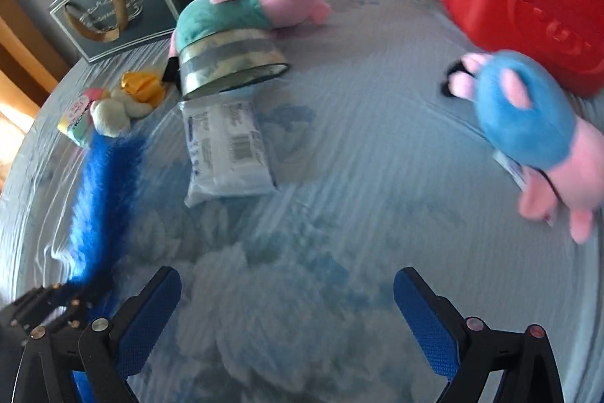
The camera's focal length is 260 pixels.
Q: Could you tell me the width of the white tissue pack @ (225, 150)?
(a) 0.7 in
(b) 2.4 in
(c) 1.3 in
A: b
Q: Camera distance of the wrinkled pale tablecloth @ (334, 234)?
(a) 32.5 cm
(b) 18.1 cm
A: b
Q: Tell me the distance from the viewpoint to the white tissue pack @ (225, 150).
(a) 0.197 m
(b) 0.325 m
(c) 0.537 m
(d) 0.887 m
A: a
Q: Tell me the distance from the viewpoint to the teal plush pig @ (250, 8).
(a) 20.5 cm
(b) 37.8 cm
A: a
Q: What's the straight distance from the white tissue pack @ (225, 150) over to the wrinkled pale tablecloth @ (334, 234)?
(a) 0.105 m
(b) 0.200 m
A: a
